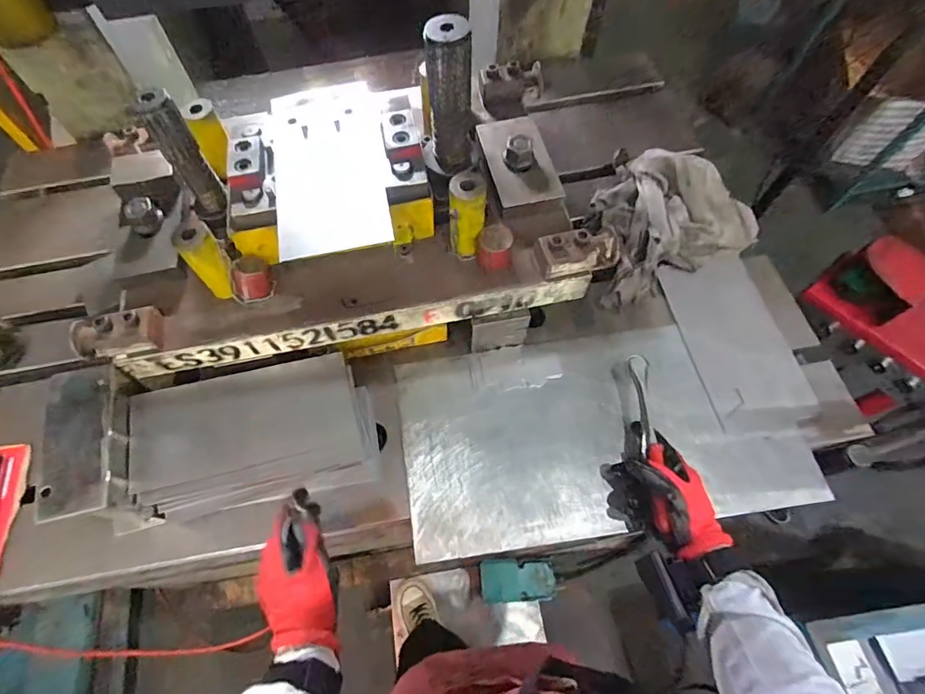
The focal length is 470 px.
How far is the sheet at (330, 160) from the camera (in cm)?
54.1
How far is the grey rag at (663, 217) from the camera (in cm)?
69.9
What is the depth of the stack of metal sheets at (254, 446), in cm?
58.0
